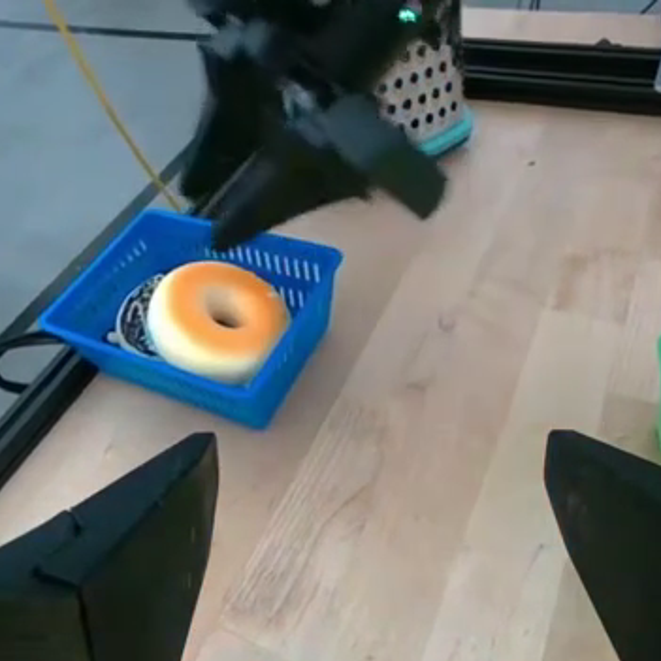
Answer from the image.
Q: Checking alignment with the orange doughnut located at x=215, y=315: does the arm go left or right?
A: Left
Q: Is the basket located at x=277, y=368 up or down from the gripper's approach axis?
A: Down
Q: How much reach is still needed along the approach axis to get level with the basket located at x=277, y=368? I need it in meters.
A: Approx. 0.21m
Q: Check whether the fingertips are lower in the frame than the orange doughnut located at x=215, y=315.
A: Yes
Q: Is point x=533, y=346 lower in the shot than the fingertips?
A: No
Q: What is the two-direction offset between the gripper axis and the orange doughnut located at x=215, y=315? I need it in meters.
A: Left 0.07m; down 0.05m
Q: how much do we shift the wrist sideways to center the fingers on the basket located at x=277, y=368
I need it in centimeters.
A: Left 3cm
